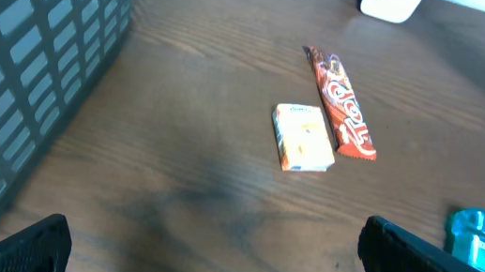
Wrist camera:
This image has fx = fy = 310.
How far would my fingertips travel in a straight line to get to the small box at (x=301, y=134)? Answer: 260 millimeters.
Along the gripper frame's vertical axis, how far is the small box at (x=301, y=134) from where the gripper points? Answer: 84 millimeters down.
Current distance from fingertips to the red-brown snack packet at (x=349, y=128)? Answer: 310 millimeters.
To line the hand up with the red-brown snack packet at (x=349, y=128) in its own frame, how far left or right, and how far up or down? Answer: 161 millimeters to the right / 88 millimeters down.
